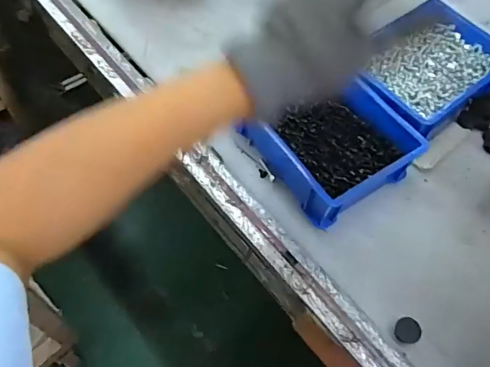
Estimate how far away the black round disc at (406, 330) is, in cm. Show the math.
Edges: (393, 330), (421, 330)
Actual size ≈ 2.8 cm
Size in pixels = 421 − 393 = 28 px
Focal length ≈ 440 px
Distance = focal length × actual size / size in pixels = 440 × 2.8 / 28 = 44.0 cm
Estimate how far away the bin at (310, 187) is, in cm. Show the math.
Edges: (283, 183), (386, 103)
Actual size ≈ 15.4 cm
Size in pixels = √((386 − 283)² + (183 − 103)²) = 130 px
Distance = focal length × actual size / size in pixels = 440 × 15.4 / 130 = 52.1 cm
